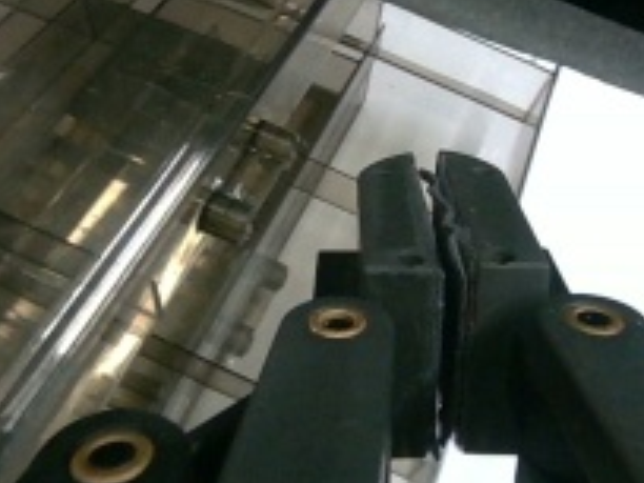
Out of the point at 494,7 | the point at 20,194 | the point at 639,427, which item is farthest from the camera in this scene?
the point at 494,7

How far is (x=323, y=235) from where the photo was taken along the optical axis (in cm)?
25.7

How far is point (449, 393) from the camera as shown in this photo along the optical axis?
85 mm

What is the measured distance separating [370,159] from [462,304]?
20.3cm

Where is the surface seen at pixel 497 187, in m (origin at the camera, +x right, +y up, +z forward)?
(0.025, 0.008, 0.095)

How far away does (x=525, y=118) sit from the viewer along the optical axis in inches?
10.12

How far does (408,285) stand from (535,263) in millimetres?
15

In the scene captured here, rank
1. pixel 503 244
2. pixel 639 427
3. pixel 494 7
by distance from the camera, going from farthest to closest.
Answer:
pixel 494 7 → pixel 503 244 → pixel 639 427

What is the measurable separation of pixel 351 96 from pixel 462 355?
183mm

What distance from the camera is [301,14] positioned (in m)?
0.178

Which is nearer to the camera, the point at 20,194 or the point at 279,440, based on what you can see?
the point at 279,440

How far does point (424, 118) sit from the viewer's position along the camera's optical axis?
29.1 centimetres

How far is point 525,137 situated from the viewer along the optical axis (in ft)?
0.846

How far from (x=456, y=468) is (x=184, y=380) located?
0.095 m

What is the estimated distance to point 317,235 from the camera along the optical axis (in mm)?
257

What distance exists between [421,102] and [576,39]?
1078 mm

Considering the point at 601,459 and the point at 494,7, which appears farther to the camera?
the point at 494,7

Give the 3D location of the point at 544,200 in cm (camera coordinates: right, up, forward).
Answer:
(9.3, 1.7, 28.1)

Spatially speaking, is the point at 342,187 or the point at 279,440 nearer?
the point at 279,440

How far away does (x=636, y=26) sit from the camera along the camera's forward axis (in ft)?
3.831

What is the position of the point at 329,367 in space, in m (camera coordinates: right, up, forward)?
(0.001, -0.012, 0.068)

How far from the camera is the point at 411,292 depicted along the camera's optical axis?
8.0 centimetres

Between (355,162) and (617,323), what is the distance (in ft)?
0.693
